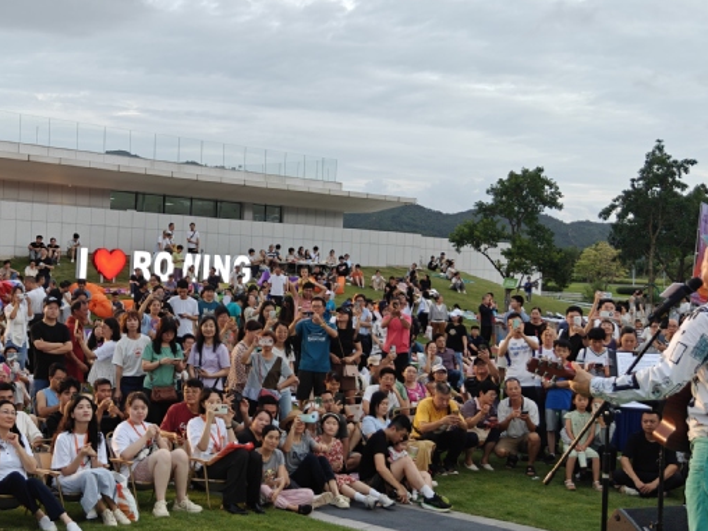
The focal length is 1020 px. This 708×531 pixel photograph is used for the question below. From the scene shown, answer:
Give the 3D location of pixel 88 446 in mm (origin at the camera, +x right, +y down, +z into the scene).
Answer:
(-2447, 1675, 9191)

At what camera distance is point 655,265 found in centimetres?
4510

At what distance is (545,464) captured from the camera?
13517 mm

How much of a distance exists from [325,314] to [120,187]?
27.3 metres

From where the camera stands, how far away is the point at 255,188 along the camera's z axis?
4490 centimetres

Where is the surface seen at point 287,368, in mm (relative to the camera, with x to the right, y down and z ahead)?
(-815, 1249, 12346)

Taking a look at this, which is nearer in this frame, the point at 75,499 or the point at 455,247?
the point at 75,499

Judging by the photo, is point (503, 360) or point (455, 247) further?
point (455, 247)

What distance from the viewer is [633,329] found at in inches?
637

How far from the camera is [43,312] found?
12207 mm

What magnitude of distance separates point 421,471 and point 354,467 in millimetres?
717

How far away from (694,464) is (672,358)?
447 millimetres

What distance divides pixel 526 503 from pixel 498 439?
232cm

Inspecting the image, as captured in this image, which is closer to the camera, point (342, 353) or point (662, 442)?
point (662, 442)

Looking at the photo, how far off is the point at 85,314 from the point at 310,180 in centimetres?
3338

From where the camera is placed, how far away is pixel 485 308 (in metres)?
20.6

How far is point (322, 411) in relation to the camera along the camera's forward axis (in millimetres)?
11421

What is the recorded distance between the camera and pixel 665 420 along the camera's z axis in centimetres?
472

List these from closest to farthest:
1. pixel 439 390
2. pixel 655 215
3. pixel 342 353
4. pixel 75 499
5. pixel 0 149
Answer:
pixel 75 499
pixel 439 390
pixel 342 353
pixel 0 149
pixel 655 215

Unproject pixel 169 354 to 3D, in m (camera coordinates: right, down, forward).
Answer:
(-2.17, 1.05, 11.83)

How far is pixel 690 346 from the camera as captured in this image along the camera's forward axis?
169 inches

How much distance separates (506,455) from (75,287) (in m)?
6.45

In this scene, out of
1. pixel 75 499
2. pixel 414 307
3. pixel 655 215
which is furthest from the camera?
pixel 655 215
